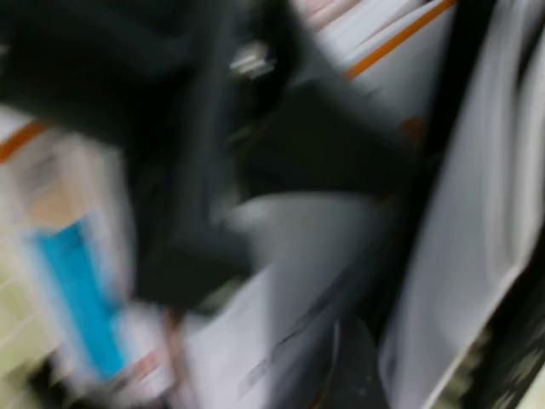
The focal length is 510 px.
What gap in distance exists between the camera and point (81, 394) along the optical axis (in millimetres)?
297

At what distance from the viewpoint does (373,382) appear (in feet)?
0.28

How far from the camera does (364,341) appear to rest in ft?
0.32

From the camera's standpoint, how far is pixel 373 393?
0.08m

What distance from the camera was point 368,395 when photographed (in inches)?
3.14

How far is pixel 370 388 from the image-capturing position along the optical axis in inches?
3.22

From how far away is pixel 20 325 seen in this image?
414mm
